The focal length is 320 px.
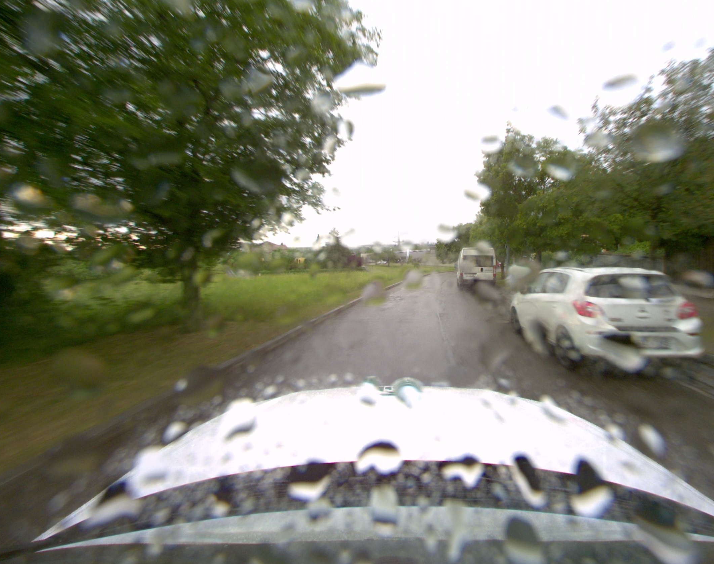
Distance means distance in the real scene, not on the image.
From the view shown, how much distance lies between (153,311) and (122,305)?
24.4 inches

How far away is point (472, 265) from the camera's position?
18107 mm

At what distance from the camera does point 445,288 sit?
20248 millimetres

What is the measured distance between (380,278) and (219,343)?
20227 millimetres

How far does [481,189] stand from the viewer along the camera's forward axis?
15.1 metres

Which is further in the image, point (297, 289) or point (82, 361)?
point (297, 289)

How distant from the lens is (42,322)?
6.88 m

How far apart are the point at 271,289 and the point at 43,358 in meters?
8.44

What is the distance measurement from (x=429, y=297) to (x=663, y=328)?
35.7 ft

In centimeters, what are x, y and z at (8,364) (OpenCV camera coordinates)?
(-487, 112, 517)

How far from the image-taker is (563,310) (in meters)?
4.48

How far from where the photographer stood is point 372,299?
576 inches

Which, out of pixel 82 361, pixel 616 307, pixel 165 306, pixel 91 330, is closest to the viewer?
pixel 616 307

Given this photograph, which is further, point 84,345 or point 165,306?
point 165,306

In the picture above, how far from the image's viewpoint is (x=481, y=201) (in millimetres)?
13374

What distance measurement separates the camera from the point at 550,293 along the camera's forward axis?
16.8ft

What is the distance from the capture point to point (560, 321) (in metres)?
4.47

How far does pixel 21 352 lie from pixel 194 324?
2.32 m

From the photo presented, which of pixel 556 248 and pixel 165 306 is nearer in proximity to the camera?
pixel 165 306

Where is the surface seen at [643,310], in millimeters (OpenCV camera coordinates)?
(3778, 381, 3945)

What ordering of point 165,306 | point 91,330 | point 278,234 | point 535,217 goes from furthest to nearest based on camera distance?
1. point 535,217
2. point 278,234
3. point 165,306
4. point 91,330

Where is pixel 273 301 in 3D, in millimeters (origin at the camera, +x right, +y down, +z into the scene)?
(-2463, 559, 10128)

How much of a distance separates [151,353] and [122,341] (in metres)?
1.17
